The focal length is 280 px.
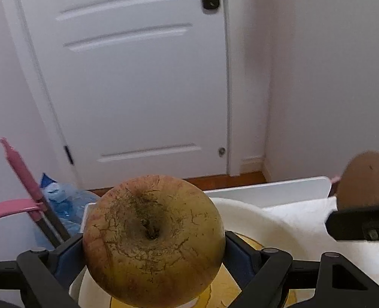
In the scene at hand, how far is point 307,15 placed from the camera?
2.413 feet

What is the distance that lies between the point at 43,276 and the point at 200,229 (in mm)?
70

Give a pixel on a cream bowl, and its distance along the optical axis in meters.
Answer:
(268, 225), 0.253 meters

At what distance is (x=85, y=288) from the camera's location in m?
0.197

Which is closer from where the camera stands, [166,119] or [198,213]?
[198,213]

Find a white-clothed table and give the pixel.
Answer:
(347, 252)

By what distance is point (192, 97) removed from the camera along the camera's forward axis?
116.9 cm

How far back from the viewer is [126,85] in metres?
1.100

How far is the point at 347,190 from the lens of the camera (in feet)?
0.469

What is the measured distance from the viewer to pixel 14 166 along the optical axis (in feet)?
1.100

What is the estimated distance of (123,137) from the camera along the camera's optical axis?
1.245 meters

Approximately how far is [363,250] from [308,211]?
0.081 meters

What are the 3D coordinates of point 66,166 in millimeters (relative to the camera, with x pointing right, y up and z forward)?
(-599, -60, 1283)

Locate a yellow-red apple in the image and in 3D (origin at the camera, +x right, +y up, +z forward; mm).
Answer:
[154,241], at (-15, -38, 118)

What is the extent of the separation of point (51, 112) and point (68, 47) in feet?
0.994

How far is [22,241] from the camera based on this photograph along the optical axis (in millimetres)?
825

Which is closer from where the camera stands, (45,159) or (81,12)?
(81,12)

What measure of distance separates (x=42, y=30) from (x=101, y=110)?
43.1 cm

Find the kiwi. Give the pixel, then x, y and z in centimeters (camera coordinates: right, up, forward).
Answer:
[372, 180], at (10.5, -1.3, 13.6)

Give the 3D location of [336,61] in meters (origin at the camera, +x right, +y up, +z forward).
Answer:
(0.397, 0.249, 0.649)

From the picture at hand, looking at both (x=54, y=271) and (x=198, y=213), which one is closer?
(x=54, y=271)
